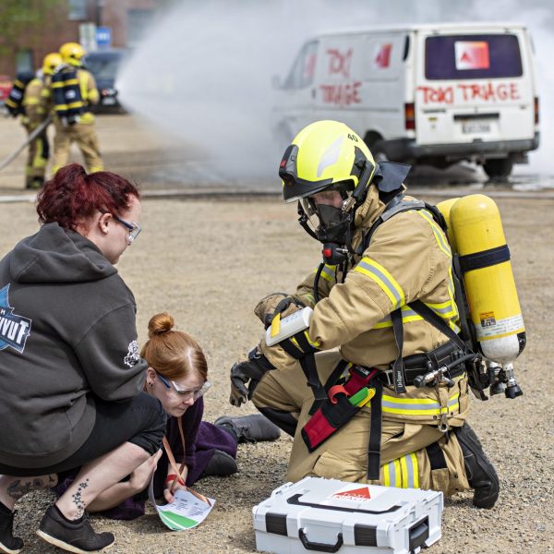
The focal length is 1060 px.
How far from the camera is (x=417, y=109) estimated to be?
40.8 feet

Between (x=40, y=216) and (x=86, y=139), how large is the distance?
32.2ft

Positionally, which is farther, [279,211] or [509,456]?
[279,211]

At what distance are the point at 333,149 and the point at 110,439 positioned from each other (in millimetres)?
1287

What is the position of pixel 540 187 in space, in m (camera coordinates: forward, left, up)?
(12.91, -3.22, 1.09)

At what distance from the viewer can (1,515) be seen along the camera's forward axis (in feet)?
12.0

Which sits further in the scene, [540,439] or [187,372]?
[540,439]

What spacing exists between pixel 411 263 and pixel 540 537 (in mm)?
1069

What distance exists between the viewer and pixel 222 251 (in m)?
9.35

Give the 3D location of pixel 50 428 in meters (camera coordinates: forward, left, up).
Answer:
(3.38, 0.73, -0.49)

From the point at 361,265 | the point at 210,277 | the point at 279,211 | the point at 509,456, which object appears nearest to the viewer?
the point at 361,265

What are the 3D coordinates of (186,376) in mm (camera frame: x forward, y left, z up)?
(3965, 341, -372)

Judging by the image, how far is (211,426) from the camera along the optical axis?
4.55m

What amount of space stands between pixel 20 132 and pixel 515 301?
910 inches

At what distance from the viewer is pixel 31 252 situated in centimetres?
343

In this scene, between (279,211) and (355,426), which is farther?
(279,211)

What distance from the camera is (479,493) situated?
3.96 meters

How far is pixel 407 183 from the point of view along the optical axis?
13383 millimetres

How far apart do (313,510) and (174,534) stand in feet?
1.97

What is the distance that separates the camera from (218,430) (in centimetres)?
455

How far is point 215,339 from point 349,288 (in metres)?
3.00

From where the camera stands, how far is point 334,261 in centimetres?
383

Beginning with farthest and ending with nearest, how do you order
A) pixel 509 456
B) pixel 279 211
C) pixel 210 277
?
pixel 279 211 → pixel 210 277 → pixel 509 456
